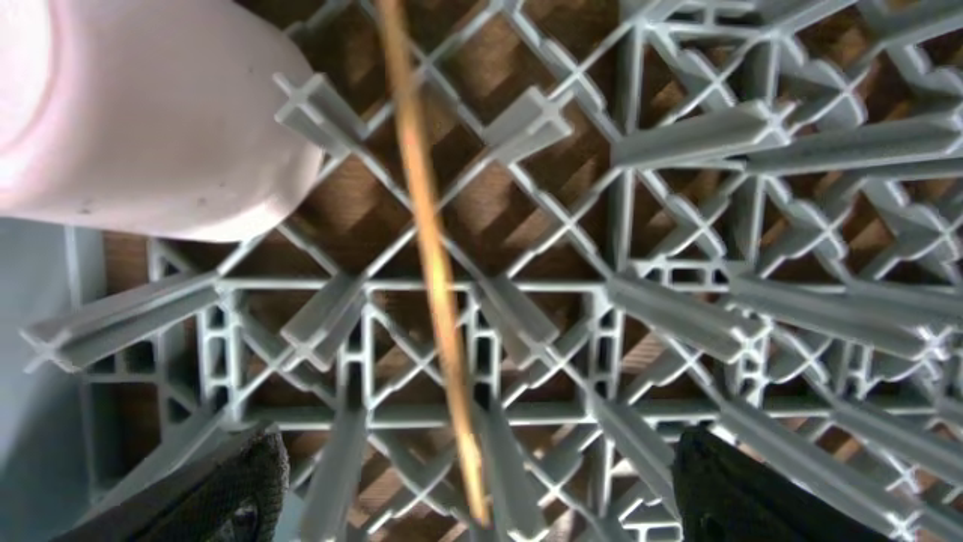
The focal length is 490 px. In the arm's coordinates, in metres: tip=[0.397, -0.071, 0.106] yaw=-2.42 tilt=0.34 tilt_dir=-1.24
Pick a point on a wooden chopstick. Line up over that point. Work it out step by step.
Wooden chopstick: at (437, 265)
Going straight down, the gripper lands at: (445, 334)
Gap right in the picture ≈ -0.003 m
Gap up in the picture ≈ 0.027 m
Picture right, in the arm's axes = (cos(yaw), sin(yaw)) = (cos(-2.42), sin(-2.42)) = (-0.751, -0.661)
Picture up, in the arm's axes = (-sin(yaw), cos(yaw)) = (0.661, -0.751)
Move = gap right × picture right + gap up × picture up = -0.003 × (-0.751, -0.661) + 0.027 × (0.661, -0.751) = (0.020, -0.018) m
Target = tip + move = (0.397, -0.071) + (0.020, -0.018) = (0.417, -0.089) m
Length of the move = √(0.020² + (-0.018)²) = 0.027 m
Lined up before moving (within 0.02 m)? 0.027 ≥ 0.02, so no
